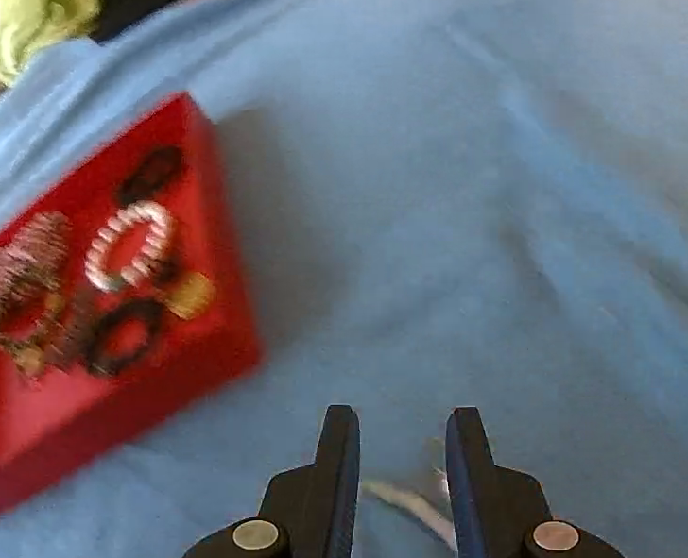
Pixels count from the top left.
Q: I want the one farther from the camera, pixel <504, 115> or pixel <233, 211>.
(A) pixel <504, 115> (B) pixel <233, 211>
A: B
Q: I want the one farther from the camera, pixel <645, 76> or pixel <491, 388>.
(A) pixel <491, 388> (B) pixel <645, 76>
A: B
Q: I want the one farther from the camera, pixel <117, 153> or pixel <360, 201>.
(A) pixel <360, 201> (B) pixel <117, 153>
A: B
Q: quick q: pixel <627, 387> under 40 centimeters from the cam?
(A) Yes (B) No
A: A
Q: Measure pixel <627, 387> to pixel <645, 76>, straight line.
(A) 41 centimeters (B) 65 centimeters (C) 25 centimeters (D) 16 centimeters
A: D
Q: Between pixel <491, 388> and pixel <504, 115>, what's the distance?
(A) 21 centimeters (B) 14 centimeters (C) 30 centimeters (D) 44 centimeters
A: B
